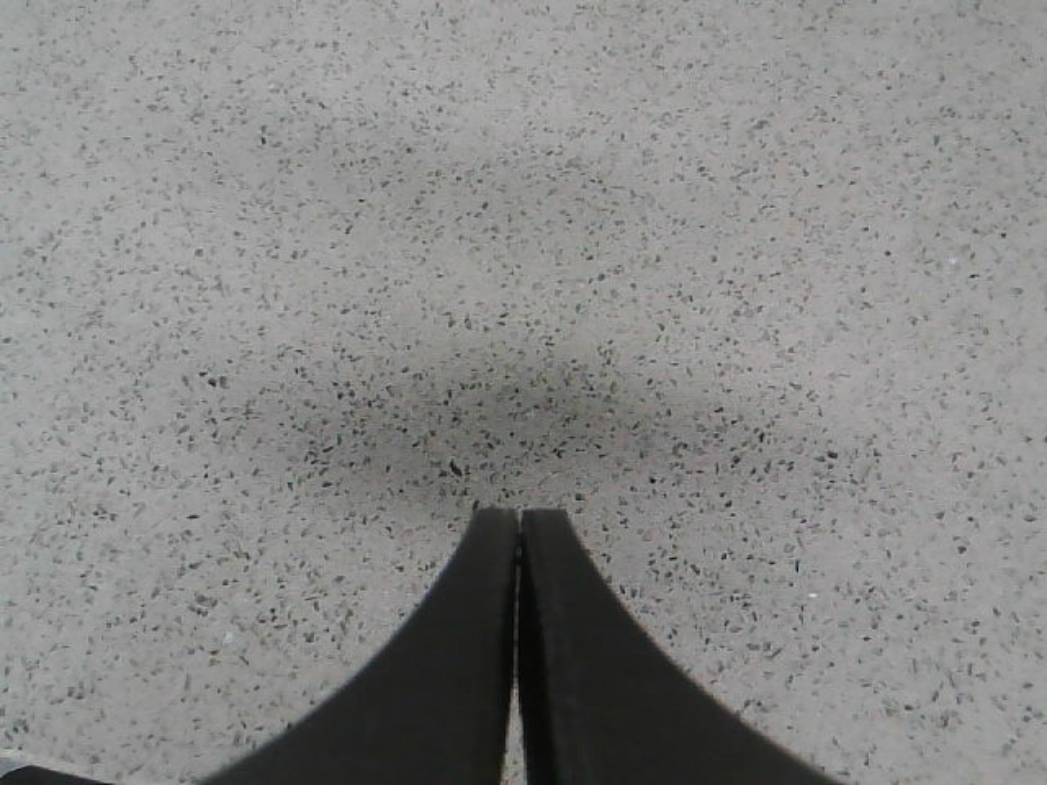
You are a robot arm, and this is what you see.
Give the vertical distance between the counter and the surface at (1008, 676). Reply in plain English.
It's 0.000 meters up.
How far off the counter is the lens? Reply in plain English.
The camera is at 0.251 meters.
